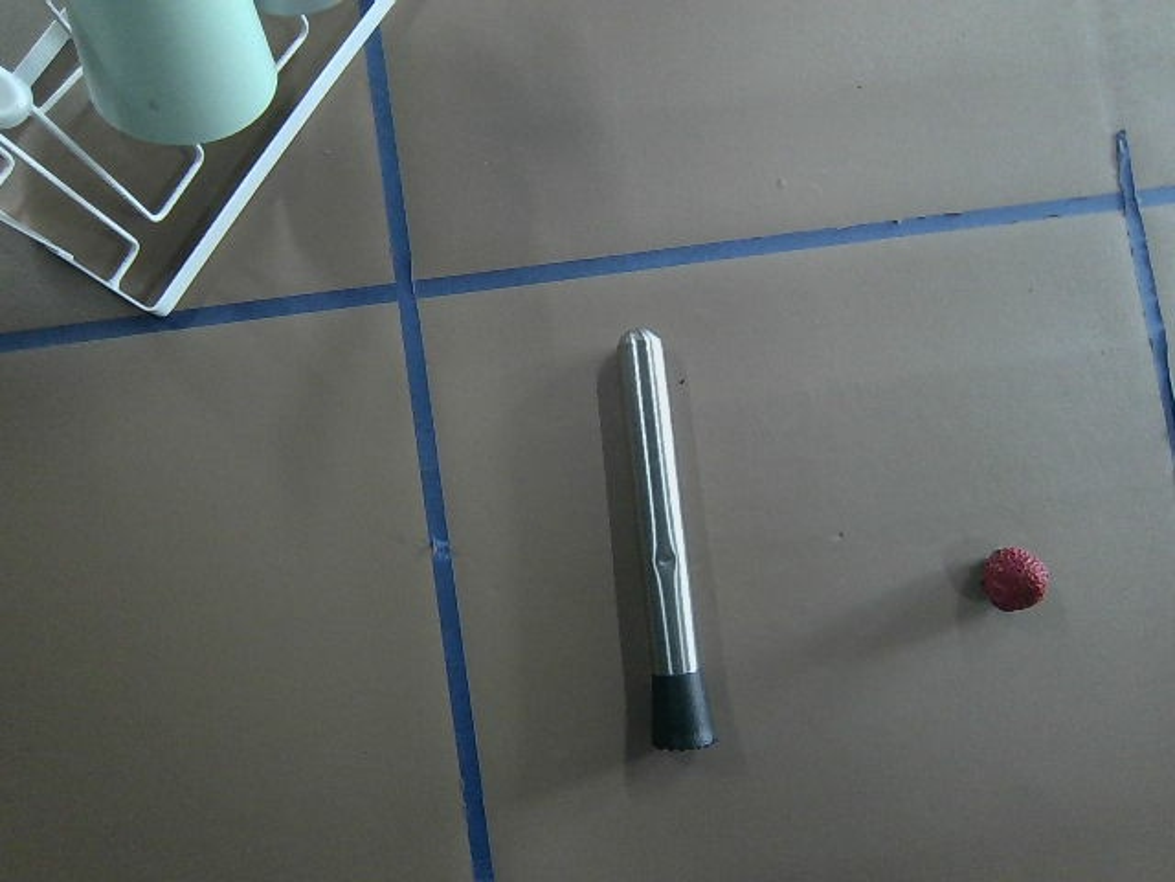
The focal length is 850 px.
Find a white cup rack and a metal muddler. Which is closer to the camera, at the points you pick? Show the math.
White cup rack: at (22, 111), depth: about 28.2 cm
Metal muddler: at (683, 726), depth: about 41.1 cm
Comparison: 28.2 < 41.1
Closer: white cup rack
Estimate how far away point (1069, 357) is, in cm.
46.4
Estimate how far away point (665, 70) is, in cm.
46.4
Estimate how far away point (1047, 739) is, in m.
0.45
